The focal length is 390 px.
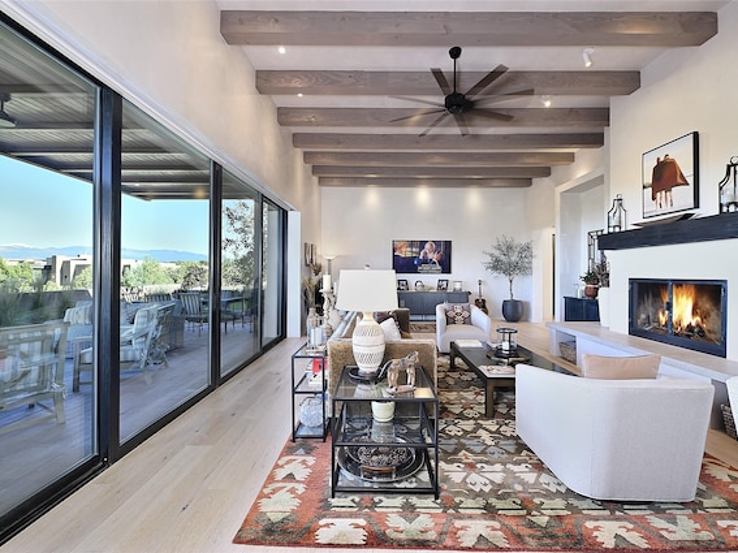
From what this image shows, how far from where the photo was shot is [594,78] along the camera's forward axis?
4650mm

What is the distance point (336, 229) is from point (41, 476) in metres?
8.38

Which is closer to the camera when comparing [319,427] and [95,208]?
[95,208]

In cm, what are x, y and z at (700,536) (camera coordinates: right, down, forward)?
(161, 126, 187)

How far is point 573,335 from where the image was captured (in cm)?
542

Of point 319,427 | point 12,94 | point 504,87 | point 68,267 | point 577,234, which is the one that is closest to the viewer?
point 12,94

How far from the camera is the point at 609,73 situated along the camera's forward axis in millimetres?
4663

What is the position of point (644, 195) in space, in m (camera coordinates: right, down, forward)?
(3.31, -0.97, 4.62)

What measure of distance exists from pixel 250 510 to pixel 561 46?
15.1 feet

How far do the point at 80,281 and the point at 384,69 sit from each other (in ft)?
12.7

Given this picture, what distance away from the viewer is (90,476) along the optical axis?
2.39m

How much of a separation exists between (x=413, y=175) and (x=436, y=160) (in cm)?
121

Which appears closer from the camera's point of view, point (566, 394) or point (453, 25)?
point (566, 394)

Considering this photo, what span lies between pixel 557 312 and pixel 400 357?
671cm

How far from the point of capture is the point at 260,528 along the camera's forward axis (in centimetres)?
194

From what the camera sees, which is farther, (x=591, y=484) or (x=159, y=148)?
(x=159, y=148)

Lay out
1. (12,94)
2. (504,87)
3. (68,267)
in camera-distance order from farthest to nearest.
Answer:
(504,87)
(68,267)
(12,94)

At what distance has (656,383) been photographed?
206cm

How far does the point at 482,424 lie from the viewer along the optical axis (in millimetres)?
3241

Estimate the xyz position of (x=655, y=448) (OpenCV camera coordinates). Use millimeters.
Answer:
(1535, 920, 2065)

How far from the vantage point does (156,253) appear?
3.21 meters

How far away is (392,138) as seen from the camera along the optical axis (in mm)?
6628

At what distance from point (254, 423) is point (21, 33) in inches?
114
